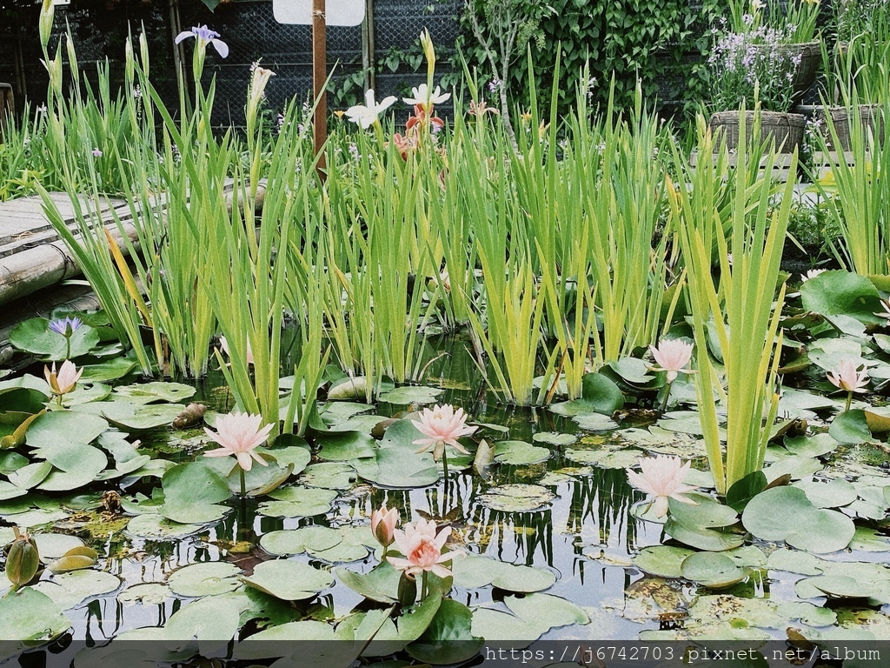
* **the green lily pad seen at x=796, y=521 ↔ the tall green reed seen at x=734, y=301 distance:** 0.4 metres
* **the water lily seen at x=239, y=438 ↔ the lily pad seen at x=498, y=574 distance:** 0.6 metres
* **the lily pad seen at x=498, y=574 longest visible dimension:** 0.2 metres
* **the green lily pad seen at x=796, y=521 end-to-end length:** 0.2 metres
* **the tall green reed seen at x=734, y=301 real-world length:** 0.7 metres
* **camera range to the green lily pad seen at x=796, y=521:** 2.3 metres
